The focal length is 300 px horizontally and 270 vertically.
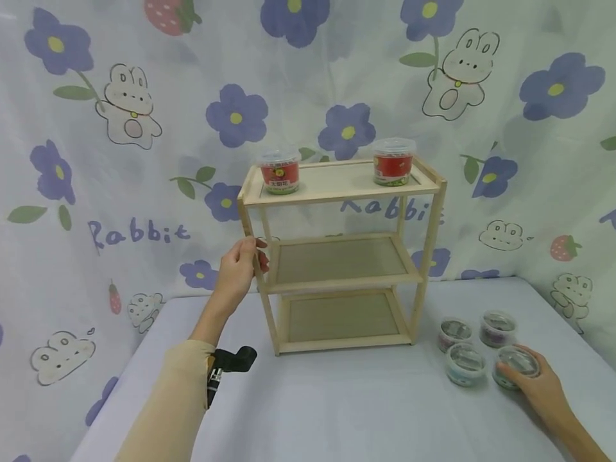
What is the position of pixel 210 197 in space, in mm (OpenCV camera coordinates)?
(-223, -84, 688)

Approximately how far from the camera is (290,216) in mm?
697

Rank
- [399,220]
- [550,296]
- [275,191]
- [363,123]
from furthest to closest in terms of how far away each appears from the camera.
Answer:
[550,296]
[399,220]
[363,123]
[275,191]

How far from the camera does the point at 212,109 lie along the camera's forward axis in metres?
0.562

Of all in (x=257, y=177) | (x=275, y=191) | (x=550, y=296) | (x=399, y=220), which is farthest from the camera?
(x=550, y=296)

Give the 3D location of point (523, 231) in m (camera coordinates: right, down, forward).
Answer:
(0.508, 0.002, 0.691)

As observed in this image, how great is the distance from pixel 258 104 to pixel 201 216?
32.6cm

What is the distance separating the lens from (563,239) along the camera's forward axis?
2.173 feet

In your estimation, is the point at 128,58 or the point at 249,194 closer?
the point at 249,194

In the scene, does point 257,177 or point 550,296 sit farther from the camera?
point 550,296

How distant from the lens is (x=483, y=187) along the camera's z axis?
0.676m

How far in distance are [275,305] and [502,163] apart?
2.137ft

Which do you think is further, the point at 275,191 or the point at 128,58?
the point at 128,58

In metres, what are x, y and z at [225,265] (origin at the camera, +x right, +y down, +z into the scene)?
(-0.123, 0.057, 0.452)

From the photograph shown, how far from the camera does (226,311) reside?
1.349 ft

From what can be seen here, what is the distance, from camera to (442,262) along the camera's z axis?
77.8 cm

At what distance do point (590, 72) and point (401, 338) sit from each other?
2.126ft

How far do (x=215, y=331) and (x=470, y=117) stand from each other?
0.617m

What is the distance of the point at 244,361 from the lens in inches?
15.77

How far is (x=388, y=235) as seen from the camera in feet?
2.300

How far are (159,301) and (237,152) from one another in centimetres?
54.2

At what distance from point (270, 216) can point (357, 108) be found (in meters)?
0.309

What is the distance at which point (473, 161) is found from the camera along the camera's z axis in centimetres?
60.0
